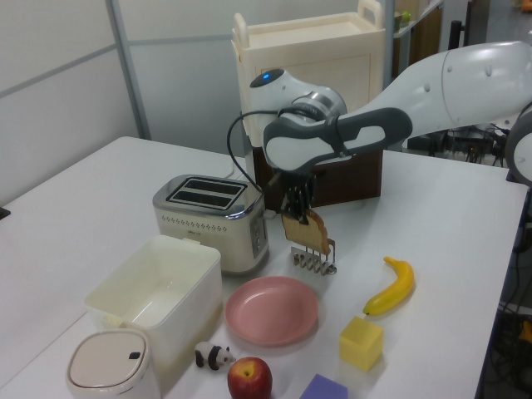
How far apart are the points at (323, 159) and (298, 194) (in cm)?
24.1
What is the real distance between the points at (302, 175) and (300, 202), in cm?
7.2
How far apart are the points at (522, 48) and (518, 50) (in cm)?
0.7
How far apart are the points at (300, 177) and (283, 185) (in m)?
0.041
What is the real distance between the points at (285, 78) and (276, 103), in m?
0.046
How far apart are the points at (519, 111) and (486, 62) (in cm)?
8.1
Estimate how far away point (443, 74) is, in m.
0.690
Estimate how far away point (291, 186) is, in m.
1.022
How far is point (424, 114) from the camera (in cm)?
71.8
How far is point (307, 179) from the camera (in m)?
1.026
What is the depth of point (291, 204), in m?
1.085
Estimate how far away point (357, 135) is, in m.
0.758
